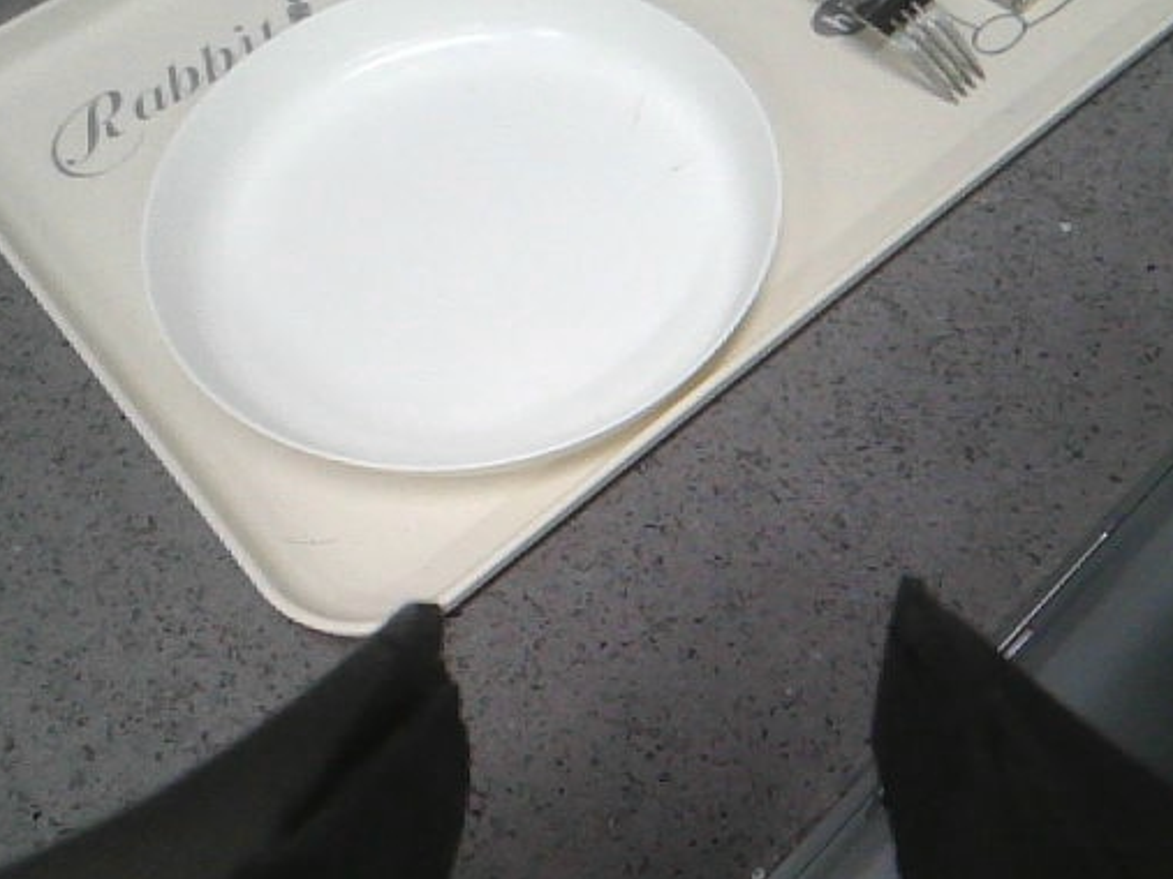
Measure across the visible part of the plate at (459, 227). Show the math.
Physical size ≈ 18.4 cm
Edge pixels: (144, 222), (778, 222)
Apparent size = 778 - 144 = 634 px
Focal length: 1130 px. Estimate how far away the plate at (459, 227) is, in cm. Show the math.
Depth = focal length * physical size / apparent size = 1130 * 18.4 / 634 = 32.8 cm
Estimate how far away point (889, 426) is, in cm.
31.2
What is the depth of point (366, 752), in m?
0.091
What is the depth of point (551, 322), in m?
0.328
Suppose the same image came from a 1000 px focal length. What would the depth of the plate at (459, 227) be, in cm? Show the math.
Depth = focal length * physical size / apparent size = 1000 * 18.4 / 634 = 29.0 cm
